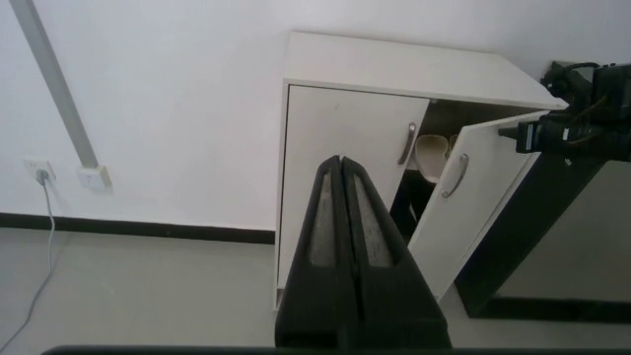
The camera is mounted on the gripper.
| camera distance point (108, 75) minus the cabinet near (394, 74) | 19.6cm. |
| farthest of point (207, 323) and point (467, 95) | Point (207, 323). |
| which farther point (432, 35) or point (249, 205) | Point (249, 205). |
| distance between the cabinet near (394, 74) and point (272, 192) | 54.3cm. |
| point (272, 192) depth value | 96.5cm. |
